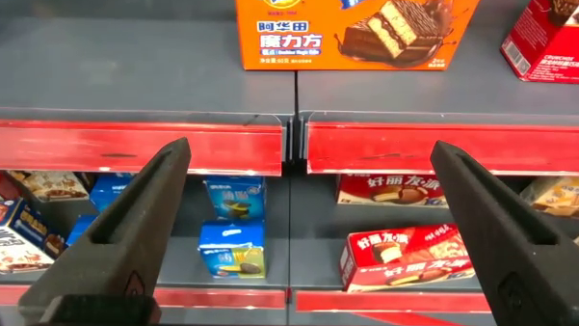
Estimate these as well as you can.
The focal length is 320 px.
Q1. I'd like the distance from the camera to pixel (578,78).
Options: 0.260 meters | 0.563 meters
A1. 0.260 meters

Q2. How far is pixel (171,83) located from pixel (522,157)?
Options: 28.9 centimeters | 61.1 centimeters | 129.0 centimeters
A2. 28.9 centimeters

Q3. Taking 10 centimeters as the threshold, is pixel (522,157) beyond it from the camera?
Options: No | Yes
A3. Yes

